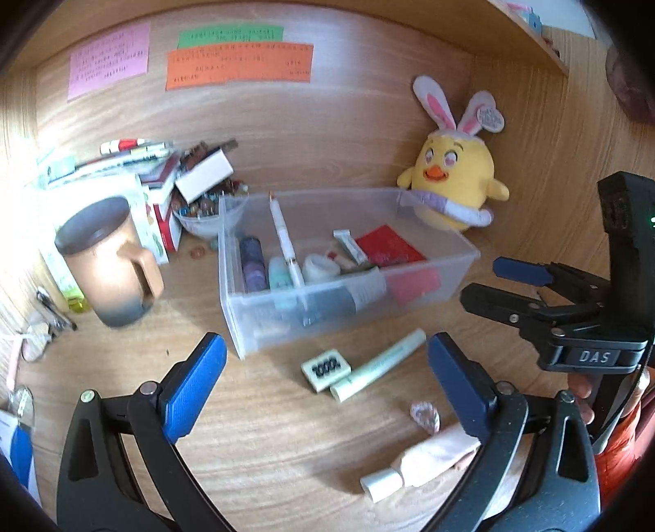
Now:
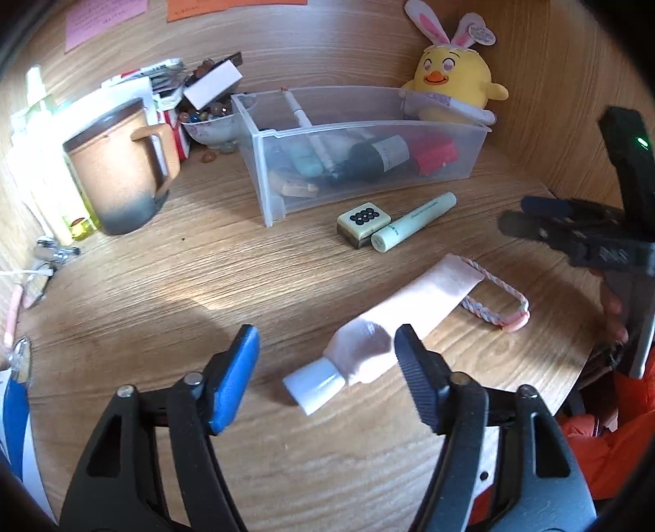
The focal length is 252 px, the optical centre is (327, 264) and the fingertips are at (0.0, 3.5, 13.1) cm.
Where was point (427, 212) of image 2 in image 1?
[390, 359]
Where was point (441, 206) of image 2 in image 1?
[406, 350]
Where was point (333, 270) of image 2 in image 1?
[291, 413]
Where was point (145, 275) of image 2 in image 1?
[135, 379]
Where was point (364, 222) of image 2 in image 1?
[324, 374]
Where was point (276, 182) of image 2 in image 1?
[248, 326]
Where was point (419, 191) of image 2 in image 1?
[392, 324]
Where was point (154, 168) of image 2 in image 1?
[141, 281]
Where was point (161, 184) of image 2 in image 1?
[148, 294]
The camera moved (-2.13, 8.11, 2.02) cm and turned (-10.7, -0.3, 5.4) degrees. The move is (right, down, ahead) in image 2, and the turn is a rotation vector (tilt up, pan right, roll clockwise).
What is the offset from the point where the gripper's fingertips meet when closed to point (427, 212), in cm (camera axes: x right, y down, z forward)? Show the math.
Match in image 1: (390, 359)
Lens distortion: too large to triangulate
Depth by eye ≈ 19.3 cm
Right of the camera ≈ 8.2 cm
Down from the camera ≈ -4.3 cm
From the fingertips = (right, down, depth) − fingertips = (8.2, -4.3, 19.3) − (0.0, 3.5, 13.1) = (8.2, -7.8, 6.2) cm
Between the fingers? no
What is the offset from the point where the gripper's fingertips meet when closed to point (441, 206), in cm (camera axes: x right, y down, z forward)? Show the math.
Match in image 1: (406, 350)
Lens distortion: too large to triangulate
Depth by eye ≈ 20.2 cm
Right of the camera ≈ 10.0 cm
Down from the camera ≈ -5.2 cm
From the fingertips = (right, down, depth) − fingertips = (10.0, -5.2, 20.2) − (0.0, 3.5, 13.1) = (10.0, -8.7, 7.1) cm
Between the fingers? no
